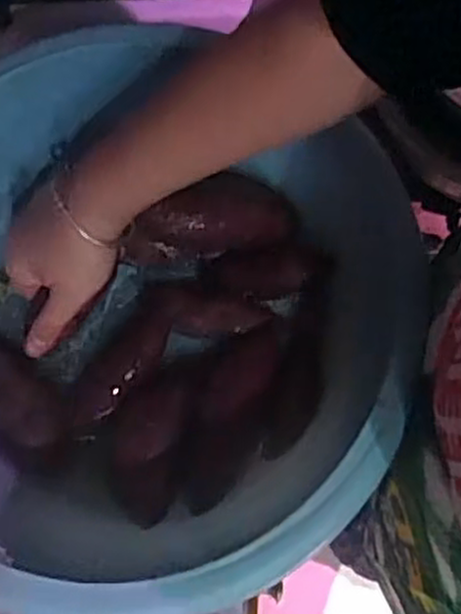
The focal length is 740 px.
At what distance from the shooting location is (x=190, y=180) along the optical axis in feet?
1.52

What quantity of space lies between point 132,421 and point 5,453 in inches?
3.62

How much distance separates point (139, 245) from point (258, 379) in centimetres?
13.7

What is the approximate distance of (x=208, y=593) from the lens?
1.394 ft

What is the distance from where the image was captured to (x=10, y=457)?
21.59 inches

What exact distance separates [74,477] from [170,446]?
7.1cm

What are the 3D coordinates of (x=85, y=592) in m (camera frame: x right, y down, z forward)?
(-0.078, 0.152, 0.424)

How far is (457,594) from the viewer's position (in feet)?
1.39

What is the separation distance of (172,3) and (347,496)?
2.226 ft

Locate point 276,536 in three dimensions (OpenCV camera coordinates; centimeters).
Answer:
(2.6, 12.5, 42.8)

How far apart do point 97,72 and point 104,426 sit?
0.861 feet

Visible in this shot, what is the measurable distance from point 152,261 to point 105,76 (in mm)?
150

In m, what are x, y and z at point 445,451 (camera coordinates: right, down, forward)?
(0.092, 0.061, 0.326)

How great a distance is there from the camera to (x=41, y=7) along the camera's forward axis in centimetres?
89.5

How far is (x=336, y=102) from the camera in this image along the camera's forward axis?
0.40 metres

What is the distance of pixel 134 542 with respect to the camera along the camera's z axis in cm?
52.1

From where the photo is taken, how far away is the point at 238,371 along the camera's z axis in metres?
0.57

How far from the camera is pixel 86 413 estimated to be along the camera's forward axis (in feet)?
1.85
